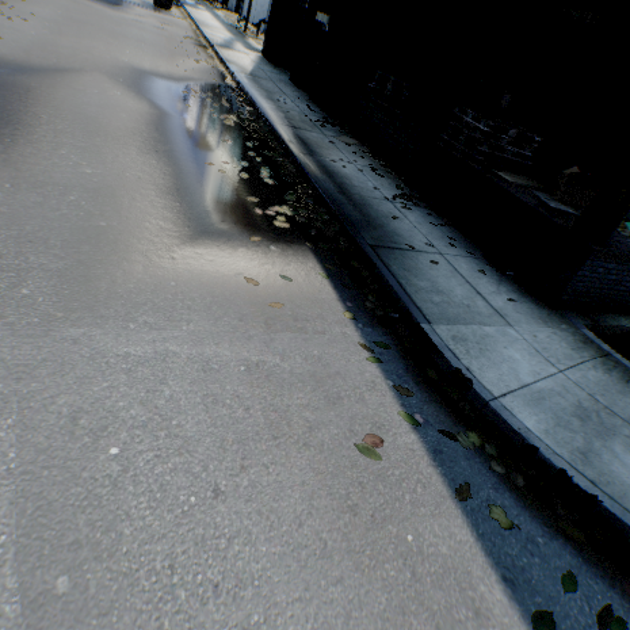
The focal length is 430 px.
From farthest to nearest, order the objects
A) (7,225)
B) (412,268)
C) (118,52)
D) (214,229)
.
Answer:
(118,52)
(412,268)
(214,229)
(7,225)

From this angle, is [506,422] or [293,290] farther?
[293,290]

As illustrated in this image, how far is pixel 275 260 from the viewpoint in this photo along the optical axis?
5.50 meters

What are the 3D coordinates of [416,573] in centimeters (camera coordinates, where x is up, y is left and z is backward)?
(-167, -66, -287)

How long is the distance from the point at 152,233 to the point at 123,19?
1701 cm

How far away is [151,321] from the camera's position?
3.94 m

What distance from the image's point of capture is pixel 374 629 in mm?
2544

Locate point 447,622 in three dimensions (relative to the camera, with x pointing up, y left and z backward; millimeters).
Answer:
(-1858, -806, -2698)

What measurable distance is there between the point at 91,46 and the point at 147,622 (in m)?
14.0

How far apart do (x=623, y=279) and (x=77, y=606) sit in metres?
7.59

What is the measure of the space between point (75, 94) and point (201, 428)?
8.03 metres

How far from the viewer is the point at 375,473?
3395 mm

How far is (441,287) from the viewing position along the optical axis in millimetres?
5870

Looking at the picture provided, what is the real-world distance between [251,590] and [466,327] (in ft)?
12.4

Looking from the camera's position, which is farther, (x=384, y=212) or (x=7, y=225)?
(x=384, y=212)

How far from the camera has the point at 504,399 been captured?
4.33 m

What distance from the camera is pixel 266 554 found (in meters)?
2.67

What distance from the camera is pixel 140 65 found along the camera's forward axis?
38.0 ft

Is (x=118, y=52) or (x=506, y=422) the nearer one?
(x=506, y=422)

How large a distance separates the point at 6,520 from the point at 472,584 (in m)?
2.85

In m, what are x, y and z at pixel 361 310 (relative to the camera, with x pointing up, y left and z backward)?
(0.06, -0.55, -5.18)

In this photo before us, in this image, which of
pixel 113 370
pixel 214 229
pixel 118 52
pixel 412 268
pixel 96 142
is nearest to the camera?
pixel 113 370

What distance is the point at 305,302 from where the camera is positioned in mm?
4950
